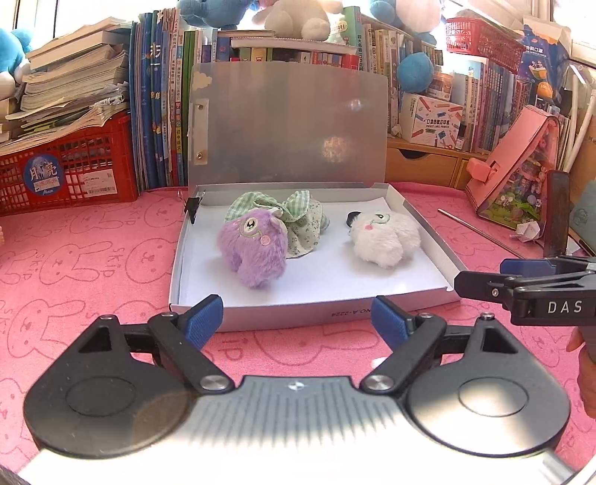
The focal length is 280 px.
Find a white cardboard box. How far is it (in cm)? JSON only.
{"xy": [429, 122], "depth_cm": 46.3}
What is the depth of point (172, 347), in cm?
7.3
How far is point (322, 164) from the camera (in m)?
0.43
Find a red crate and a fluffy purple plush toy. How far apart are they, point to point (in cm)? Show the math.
Red crate: pixel (65, 172), depth ≈ 33.5 cm
Fluffy purple plush toy: pixel (253, 241), depth ≈ 24.7 cm
Offset in the image plane ≈ 36.5 cm
Depth offset = 33.5 - 24.7 = 8.8 cm
Total distance = sqrt(offset in the image plane^2 + depth offset^2) = sqrt(36.5^2 + 8.8^2) = 37.5 cm
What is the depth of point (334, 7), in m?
0.37
